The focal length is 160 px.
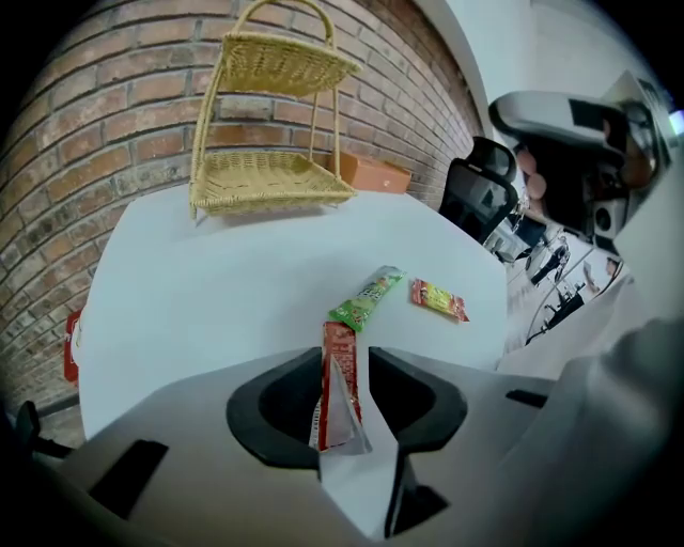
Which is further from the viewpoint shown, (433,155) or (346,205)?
(433,155)

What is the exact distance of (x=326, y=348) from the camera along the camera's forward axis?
11.7cm

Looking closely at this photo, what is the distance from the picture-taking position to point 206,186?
172mm

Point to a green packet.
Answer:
(368, 298)

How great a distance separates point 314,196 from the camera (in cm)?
19.5

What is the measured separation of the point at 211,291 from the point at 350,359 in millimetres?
136

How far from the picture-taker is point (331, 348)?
118 millimetres

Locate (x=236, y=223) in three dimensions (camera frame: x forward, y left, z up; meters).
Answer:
(0.195, 0.152, 0.067)

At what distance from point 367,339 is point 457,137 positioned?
1.409 meters

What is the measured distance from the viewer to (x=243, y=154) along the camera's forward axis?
0.272 meters

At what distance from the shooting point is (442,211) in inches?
37.77

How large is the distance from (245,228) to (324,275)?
13.0cm

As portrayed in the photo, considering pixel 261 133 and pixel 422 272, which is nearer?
pixel 422 272

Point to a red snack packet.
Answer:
[339, 390]

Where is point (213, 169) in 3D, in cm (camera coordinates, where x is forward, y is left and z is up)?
(23.0, 25.7, 19.9)

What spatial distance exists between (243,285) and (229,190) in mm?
189

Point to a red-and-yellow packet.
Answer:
(438,300)

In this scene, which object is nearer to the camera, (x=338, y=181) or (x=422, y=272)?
(x=422, y=272)

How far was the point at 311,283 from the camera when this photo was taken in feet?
0.531

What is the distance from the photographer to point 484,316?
0.198 meters
